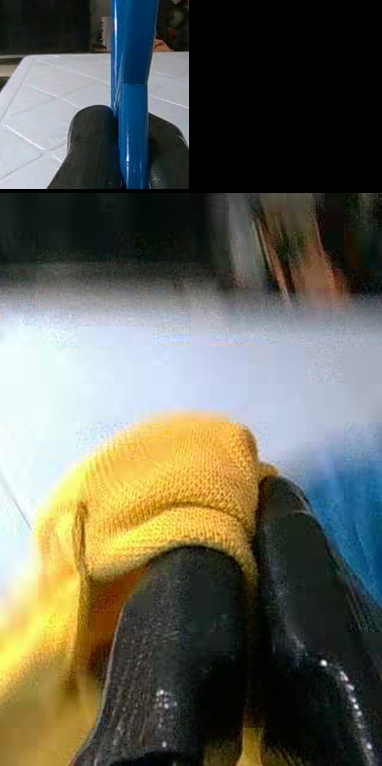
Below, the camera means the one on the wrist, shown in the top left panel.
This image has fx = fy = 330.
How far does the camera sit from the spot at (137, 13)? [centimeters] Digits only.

6.7

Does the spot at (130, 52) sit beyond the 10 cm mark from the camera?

no

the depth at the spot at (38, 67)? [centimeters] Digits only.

73.4

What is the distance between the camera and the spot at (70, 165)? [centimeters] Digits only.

6.8

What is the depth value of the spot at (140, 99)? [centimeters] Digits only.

7.1

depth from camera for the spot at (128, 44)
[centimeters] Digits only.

6.8

